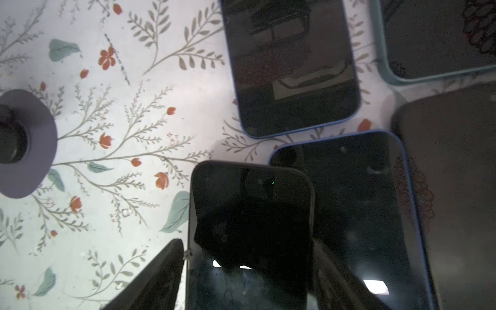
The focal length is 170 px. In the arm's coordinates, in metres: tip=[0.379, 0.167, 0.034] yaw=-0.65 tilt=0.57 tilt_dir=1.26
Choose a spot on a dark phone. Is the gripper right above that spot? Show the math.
Dark phone: at (354, 167)
Where the gripper would land: (245, 246)
Error right in the picture: about 0.059 m
Error up in the picture: about 0.041 m
Picture right, in the arm's axes = (cos(yaw), sin(yaw)) = (cos(-0.65), sin(-0.65)) = (0.796, -0.605)
Picture up, in the arm's axes = (-sin(yaw), cos(yaw)) = (0.605, 0.796)
Move = error right * picture right + error up * picture up = 0.059 * (0.796, -0.605) + 0.041 * (0.605, 0.796) = (0.072, -0.003) m
Goal = tip + move = (0.379, 0.167) + (0.072, -0.003) = (0.451, 0.164) m
Length of the move = sqrt(0.072^2 + (-0.003)^2) = 0.072 m
Lined up (within 0.02 m)? 0.072 >= 0.02, so no
